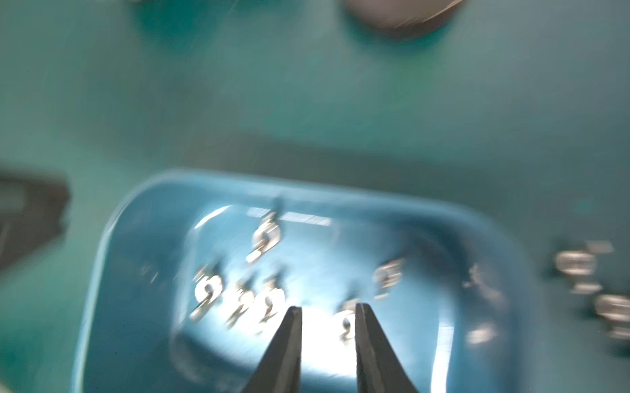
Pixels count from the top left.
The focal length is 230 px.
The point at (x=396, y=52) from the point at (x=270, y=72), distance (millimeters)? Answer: Roughly 118mm.
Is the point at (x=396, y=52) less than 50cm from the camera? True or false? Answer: true
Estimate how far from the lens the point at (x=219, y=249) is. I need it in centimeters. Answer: About 20cm.
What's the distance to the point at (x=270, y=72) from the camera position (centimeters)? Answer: Roughly 22cm.
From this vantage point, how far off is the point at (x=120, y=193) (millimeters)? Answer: I'd estimate 220mm.
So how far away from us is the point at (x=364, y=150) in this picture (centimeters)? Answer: The point at (x=364, y=150) sits about 20cm away.
